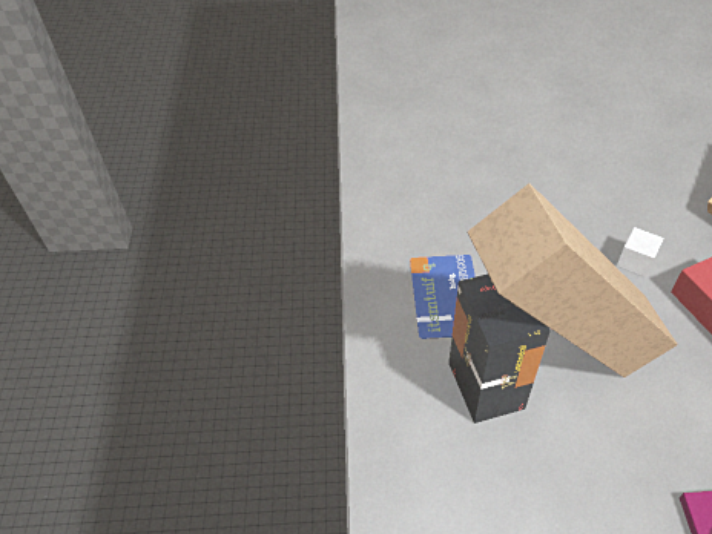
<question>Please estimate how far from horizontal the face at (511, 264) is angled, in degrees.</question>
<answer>40°</answer>
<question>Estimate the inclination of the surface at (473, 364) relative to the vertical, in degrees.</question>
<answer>0°</answer>
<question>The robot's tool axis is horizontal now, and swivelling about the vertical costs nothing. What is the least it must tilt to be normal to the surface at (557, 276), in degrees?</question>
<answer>0°</answer>
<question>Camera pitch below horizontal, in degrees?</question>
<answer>49°</answer>
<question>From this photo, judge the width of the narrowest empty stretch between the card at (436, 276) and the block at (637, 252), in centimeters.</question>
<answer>12.4 cm</answer>
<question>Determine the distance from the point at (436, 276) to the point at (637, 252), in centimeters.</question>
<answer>16.8 cm</answer>
